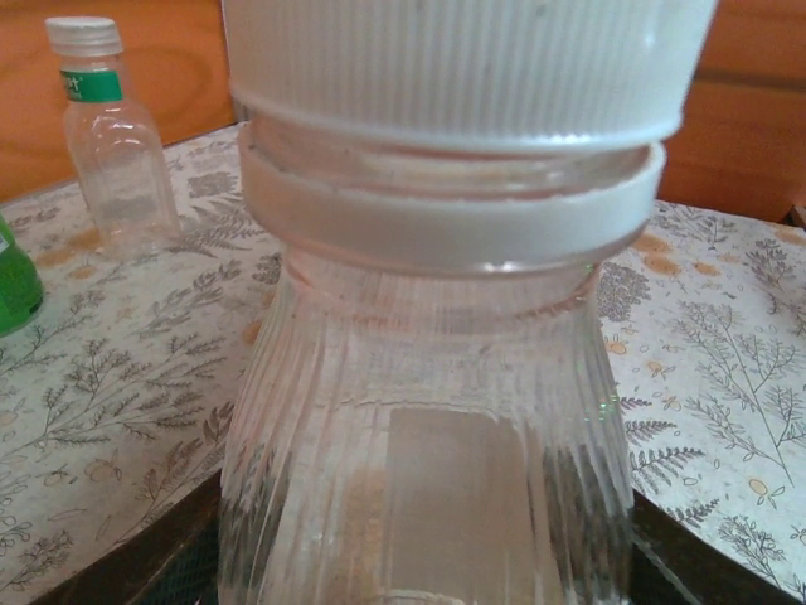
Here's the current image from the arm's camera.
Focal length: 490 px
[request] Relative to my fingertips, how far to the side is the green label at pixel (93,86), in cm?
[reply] 20.8 centimeters to the left
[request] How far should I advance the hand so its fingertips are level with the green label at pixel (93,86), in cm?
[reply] 27.5 centimeters
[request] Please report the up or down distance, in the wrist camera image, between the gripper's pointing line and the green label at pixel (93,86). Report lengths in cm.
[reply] 5.7 centimeters up
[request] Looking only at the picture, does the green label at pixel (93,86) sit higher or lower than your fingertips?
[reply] higher
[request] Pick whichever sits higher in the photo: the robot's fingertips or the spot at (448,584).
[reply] the robot's fingertips
